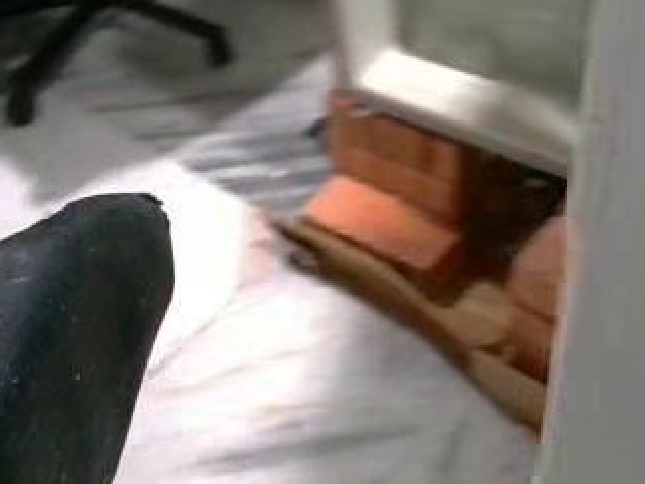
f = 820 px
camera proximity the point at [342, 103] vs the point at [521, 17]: point at [521, 17]
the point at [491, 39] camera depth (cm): 90
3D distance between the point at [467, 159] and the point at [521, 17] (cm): 18
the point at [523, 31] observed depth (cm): 87
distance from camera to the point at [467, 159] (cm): 95
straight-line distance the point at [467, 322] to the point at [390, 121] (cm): 26
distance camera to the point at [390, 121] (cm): 97
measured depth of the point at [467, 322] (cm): 98
